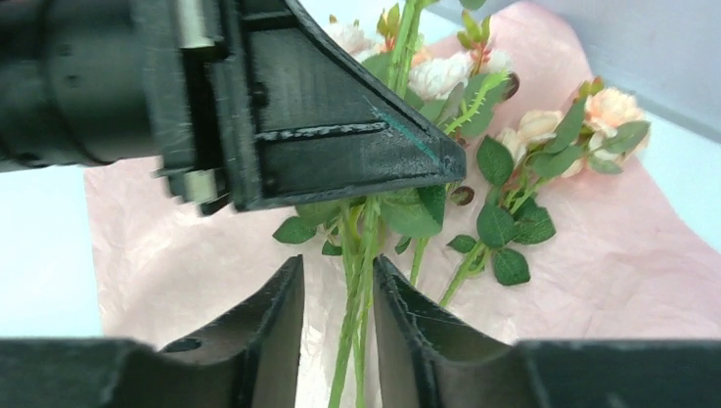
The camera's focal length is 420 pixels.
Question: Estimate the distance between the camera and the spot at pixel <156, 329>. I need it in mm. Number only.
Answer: 353

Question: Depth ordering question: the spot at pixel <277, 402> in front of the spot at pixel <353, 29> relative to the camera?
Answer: Yes.

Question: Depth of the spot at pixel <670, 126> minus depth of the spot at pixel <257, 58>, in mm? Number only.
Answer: 307

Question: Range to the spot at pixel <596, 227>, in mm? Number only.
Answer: 402

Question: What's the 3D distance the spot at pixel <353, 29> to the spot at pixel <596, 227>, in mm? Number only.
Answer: 285

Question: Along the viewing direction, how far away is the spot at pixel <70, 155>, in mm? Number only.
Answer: 139

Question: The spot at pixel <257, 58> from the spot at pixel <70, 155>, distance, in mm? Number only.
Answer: 71

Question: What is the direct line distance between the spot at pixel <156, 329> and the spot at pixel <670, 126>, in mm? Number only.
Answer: 540

